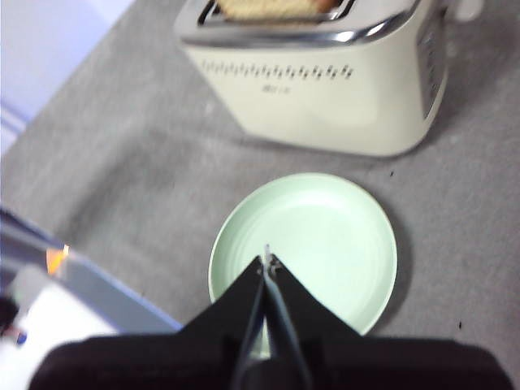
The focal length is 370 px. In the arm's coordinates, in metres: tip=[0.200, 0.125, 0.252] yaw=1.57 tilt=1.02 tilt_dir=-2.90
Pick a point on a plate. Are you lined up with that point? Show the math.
Plate: at (325, 236)
Going straight down, the gripper lands at: (361, 373)
Offset right in the image ≈ -0.019 m
Offset up in the image ≈ 0.135 m
Image right, in the arm's axes = (cos(yaw), sin(yaw)) = (cos(1.57), sin(1.57)) = (0.001, 1.000)
Image up, in the arm's axes = (-sin(yaw), cos(yaw)) = (-1.000, 0.001)
Move = offset right × image right + offset up × image up = -0.019 × (0.001, 1.000) + 0.135 × (-1.000, 0.001) = (-0.135, -0.019) m
Goal = tip + move = (0.200, 0.125) + (-0.135, -0.019) = (0.065, 0.106) m
Length of the move = √((-0.135)² + (-0.019)²) = 0.136 m
Lined up (within 0.02 m)? 0.136 ≥ 0.02, so no
